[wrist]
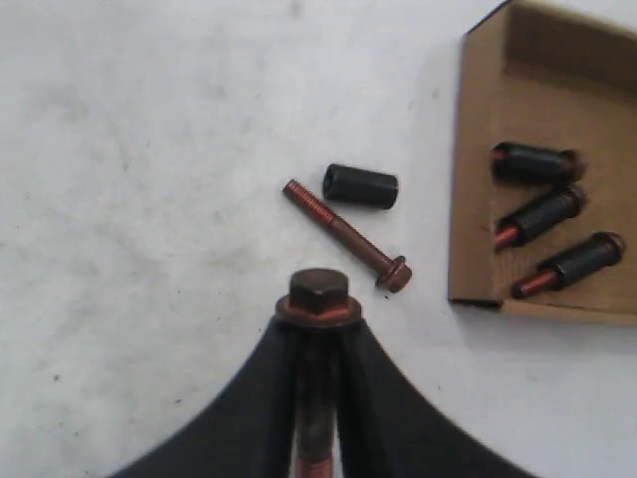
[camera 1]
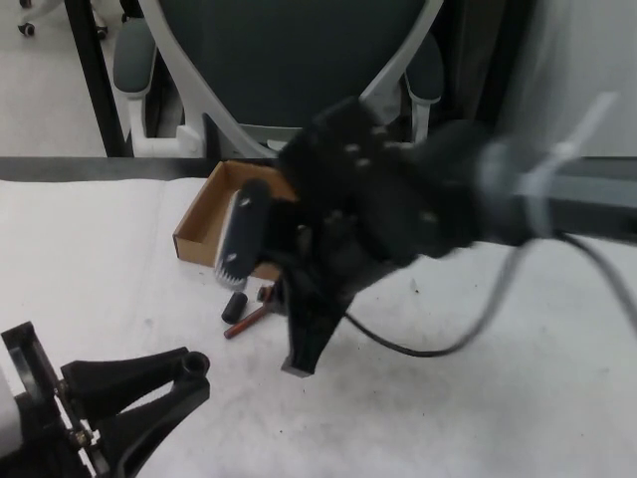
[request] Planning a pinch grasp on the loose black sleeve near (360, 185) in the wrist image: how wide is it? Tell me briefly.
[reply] Approximately 17 mm.
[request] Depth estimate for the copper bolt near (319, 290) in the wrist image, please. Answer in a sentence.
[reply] Its depth is about 102 mm.
